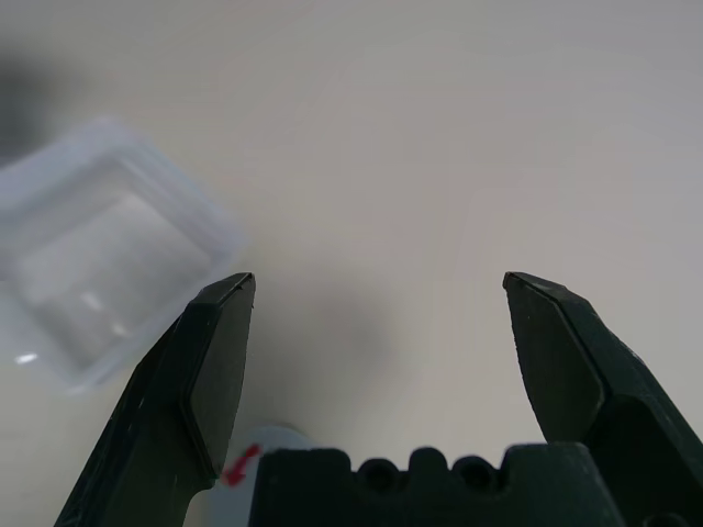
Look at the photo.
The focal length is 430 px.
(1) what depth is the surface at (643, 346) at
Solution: Approx. 0.233 metres
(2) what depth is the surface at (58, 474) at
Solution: Approx. 0.177 metres
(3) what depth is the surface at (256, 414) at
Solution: Approx. 0.197 metres
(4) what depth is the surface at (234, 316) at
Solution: Approx. 0.108 metres
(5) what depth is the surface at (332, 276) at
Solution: Approx. 0.240 metres
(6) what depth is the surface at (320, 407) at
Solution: Approx. 0.201 metres
